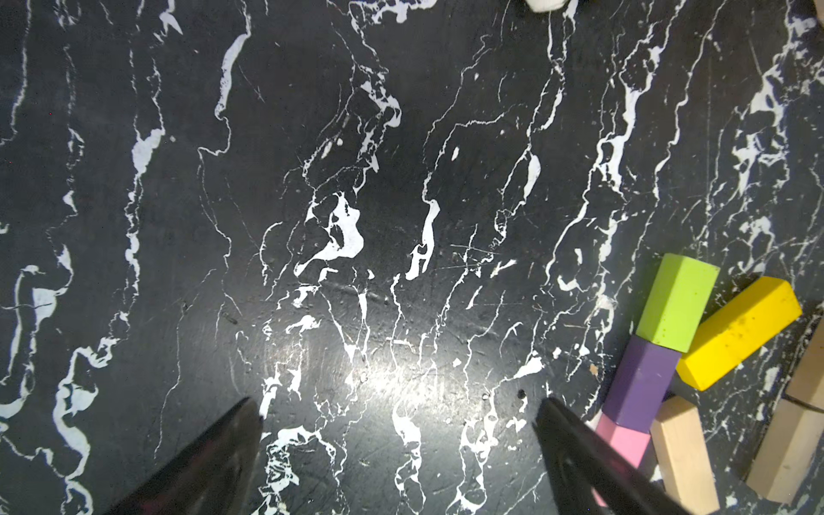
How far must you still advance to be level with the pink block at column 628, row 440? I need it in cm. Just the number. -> 6.7
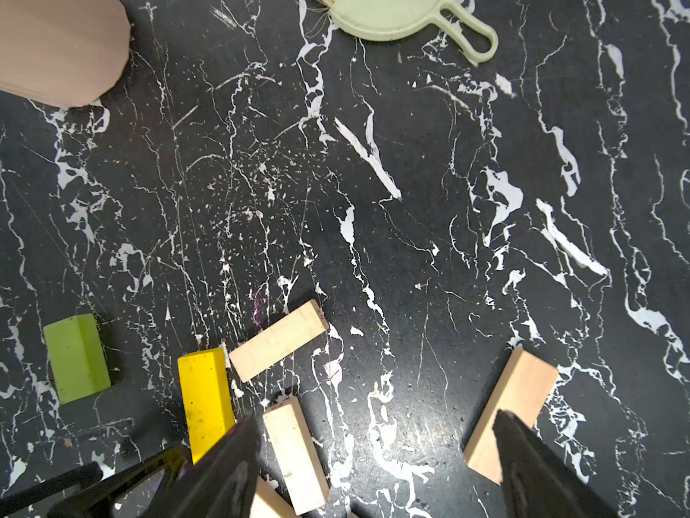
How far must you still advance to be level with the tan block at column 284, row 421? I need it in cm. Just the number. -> 8.4
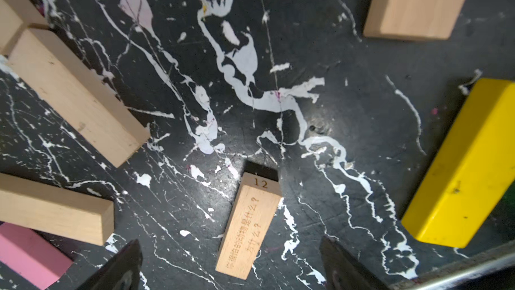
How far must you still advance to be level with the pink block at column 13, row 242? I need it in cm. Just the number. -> 3.7
